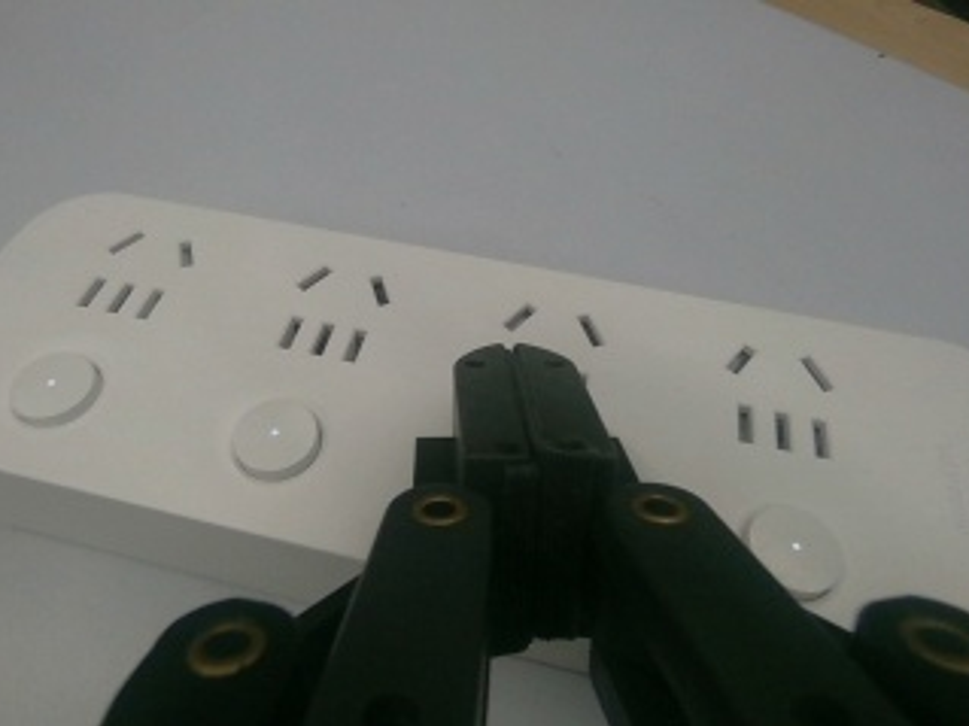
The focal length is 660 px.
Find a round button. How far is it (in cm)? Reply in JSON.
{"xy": [59, 381], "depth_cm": 11.6}
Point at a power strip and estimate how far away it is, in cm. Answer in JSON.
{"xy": [171, 390], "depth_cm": 11.7}
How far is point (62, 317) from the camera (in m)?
0.13
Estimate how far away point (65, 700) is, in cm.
11.7
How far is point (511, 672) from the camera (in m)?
0.12
